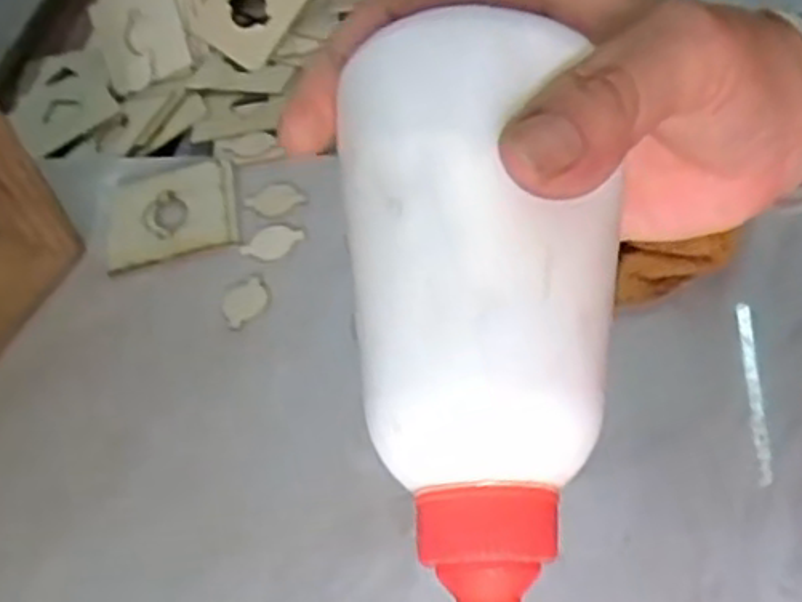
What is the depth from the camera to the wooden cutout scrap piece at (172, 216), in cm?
52.8
